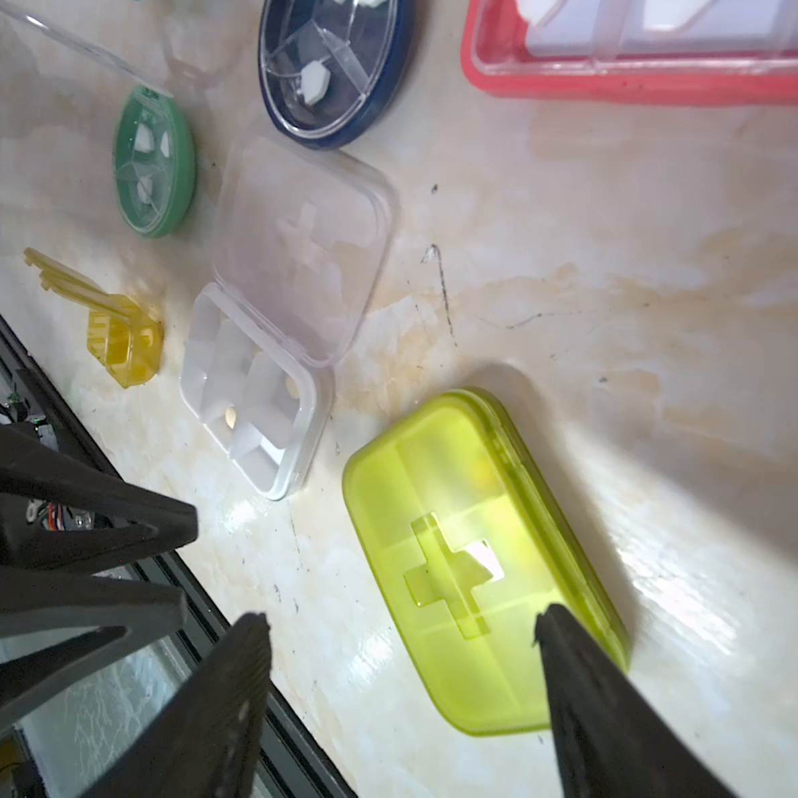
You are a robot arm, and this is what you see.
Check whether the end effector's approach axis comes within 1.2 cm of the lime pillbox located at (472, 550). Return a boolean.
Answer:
False
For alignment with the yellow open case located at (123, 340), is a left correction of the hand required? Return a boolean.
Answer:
True
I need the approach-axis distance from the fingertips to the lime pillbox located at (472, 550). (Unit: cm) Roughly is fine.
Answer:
Approx. 5 cm.
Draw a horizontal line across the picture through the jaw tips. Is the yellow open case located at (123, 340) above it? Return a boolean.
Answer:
True.
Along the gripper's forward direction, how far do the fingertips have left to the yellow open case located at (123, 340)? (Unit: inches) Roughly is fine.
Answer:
Approx. 8 in.
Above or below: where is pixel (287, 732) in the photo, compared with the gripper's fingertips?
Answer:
Below.
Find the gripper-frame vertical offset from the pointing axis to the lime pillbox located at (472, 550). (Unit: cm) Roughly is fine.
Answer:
Down: 2 cm.
